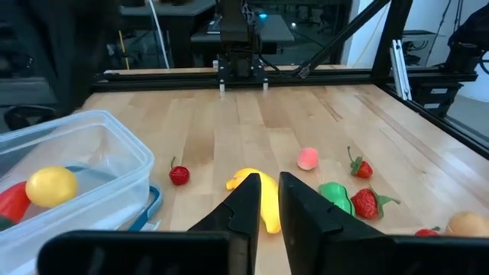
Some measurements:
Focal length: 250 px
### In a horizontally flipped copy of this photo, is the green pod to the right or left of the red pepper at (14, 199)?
left

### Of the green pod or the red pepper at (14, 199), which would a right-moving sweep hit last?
the green pod

